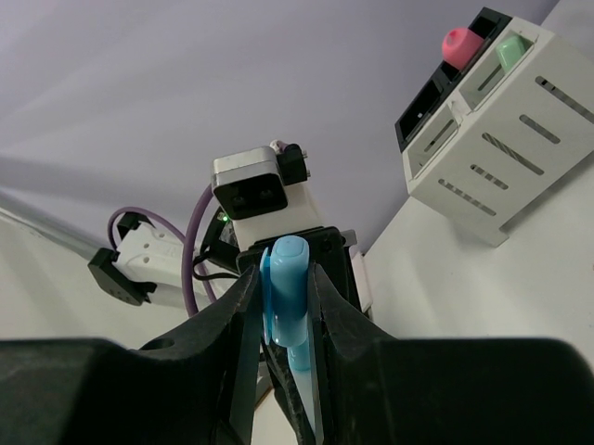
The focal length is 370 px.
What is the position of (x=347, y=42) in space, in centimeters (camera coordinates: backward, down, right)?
(-62.0, -31.2, 8.3)

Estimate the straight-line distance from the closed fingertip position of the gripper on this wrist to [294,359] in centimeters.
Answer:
4.3

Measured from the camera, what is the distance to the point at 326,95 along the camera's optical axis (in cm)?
66.0

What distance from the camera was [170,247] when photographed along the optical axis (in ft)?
1.413

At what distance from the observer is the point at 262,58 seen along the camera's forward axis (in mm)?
640

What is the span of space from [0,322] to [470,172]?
1083 mm

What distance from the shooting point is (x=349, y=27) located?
610 millimetres

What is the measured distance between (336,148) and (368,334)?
0.649 meters

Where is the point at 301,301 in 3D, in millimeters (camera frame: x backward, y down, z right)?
(-137, 29, 1)

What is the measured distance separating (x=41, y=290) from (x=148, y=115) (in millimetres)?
498

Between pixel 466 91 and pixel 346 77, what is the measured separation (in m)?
0.277

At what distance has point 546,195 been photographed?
397 mm

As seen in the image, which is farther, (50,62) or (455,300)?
(50,62)

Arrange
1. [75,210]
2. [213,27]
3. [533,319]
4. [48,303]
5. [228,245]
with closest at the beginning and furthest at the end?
1. [228,245]
2. [533,319]
3. [213,27]
4. [75,210]
5. [48,303]

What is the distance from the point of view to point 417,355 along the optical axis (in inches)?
1.29

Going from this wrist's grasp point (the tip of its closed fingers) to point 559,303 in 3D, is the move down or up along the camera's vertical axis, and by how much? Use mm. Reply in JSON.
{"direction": "down", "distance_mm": 50}

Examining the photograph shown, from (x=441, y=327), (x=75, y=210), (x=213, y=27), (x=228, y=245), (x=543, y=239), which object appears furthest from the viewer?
(x=75, y=210)

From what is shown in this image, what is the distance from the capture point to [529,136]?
34.6 cm

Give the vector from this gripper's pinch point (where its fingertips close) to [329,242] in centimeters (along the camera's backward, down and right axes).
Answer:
(-7.4, -0.9, 2.4)

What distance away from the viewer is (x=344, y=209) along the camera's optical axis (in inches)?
29.76

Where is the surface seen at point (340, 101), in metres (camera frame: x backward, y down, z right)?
(-0.663, -0.224, 0.075)

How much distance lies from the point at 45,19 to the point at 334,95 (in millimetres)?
516

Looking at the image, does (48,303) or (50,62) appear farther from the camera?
(48,303)

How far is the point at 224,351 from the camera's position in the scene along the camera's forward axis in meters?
0.079

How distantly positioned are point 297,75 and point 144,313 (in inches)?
24.54

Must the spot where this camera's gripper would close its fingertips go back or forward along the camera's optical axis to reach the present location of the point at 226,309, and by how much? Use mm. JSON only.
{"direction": "back", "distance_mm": 52}

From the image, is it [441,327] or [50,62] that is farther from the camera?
[50,62]
